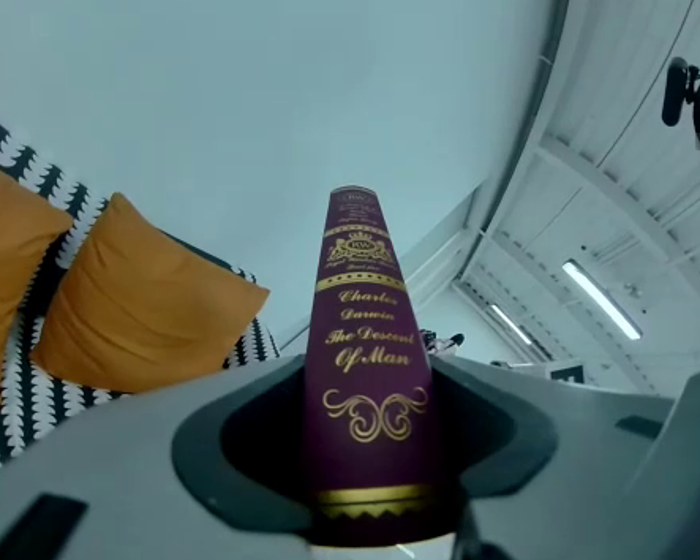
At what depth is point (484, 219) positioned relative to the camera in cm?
292.1

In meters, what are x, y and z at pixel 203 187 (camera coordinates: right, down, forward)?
(-0.368, -0.217, 0.514)

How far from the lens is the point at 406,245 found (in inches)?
67.95

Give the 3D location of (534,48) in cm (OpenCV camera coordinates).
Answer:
(109.5, -132.7, 76.3)

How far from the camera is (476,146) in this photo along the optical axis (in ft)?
4.05

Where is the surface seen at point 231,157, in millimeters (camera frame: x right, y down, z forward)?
(-294, -288, 501)

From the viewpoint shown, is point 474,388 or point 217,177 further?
point 217,177

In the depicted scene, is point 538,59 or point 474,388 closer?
point 474,388

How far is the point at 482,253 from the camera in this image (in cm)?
411.7

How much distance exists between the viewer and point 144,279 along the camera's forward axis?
38.6cm

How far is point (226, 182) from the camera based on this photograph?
0.55 m

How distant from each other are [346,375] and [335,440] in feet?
0.08

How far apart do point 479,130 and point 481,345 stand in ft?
16.43

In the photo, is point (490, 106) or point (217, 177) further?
point (490, 106)

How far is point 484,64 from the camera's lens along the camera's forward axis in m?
0.70

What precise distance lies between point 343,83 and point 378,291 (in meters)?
0.66

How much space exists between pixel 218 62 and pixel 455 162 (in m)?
1.31

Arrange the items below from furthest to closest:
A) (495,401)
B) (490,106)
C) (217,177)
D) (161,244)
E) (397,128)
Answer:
(490,106) > (397,128) > (217,177) > (161,244) > (495,401)

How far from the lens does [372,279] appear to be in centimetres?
11.2

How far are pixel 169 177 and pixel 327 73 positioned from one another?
0.46 metres

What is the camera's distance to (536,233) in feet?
8.22

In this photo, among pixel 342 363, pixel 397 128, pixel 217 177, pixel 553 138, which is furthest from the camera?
pixel 553 138

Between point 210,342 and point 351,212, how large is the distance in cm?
64.2
